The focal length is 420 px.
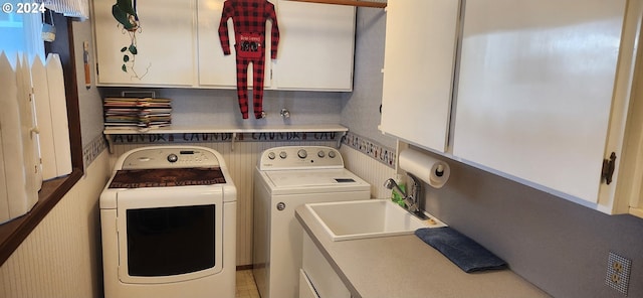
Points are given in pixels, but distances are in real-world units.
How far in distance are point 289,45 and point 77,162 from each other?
1479 mm

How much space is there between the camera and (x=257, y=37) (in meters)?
2.70

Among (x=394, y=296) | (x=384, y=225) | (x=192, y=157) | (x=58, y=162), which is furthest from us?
(x=192, y=157)

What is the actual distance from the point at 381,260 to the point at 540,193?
60cm

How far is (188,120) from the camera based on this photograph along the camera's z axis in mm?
2953

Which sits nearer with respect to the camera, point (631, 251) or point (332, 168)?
point (631, 251)

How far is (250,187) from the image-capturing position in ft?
10.3

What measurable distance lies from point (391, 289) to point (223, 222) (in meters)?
1.28

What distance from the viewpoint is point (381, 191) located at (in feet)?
8.39

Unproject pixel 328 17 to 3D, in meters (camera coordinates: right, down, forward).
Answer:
(0.04, -0.89, 2.81)

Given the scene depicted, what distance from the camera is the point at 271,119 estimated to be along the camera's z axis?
3133 millimetres

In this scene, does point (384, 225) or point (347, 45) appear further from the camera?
point (347, 45)

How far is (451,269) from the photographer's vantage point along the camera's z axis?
150 centimetres

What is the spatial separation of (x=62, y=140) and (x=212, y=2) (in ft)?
4.34

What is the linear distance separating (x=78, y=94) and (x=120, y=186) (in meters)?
0.58

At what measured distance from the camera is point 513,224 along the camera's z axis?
1.45 meters

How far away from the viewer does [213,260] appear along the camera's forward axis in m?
2.37

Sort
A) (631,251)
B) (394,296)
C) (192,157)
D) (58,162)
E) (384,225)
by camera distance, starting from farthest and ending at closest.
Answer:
(192,157) → (384,225) → (58,162) → (394,296) → (631,251)

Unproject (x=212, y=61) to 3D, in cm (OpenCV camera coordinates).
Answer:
(-70, -56, 266)

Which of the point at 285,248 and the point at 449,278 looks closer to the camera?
the point at 449,278

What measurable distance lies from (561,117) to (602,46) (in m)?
0.17

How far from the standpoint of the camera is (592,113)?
88 centimetres

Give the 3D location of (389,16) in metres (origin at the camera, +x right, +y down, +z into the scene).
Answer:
(0.30, -0.58, 1.83)
